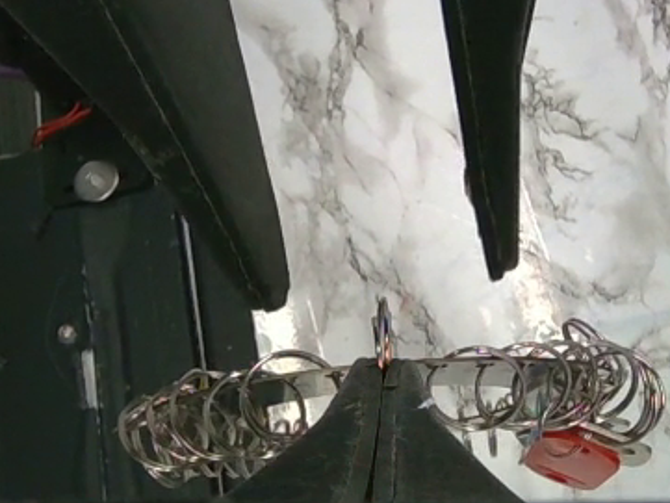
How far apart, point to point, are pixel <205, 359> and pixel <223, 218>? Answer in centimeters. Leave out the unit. 35
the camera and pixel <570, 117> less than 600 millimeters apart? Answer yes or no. Yes
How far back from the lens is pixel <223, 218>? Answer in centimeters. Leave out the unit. 11
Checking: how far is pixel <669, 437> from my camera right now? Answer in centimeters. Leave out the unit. 37
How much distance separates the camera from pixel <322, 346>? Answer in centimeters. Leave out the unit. 43
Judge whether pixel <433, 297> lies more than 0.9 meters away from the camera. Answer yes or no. No
